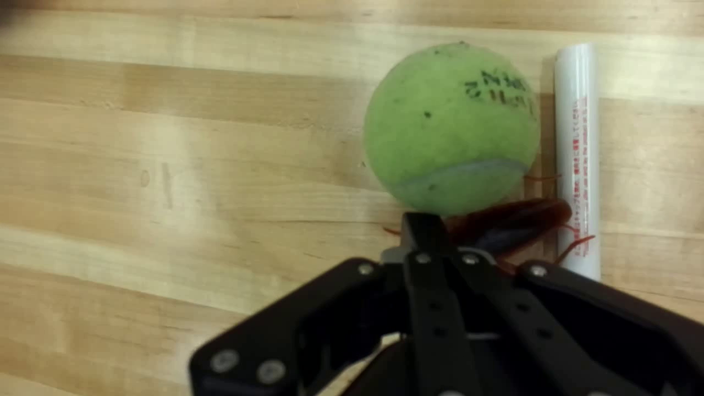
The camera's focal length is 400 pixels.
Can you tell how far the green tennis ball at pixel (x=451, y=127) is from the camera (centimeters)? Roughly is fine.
About 12 centimeters.
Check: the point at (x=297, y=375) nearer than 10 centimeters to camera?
Yes.
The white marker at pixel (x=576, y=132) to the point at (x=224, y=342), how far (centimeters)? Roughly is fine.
About 15 centimeters.
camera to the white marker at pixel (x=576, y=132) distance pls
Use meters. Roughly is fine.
About 0.16 meters.
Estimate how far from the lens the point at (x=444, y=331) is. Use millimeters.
About 86 millimeters.
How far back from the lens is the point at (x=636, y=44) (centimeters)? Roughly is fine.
About 17 centimeters.
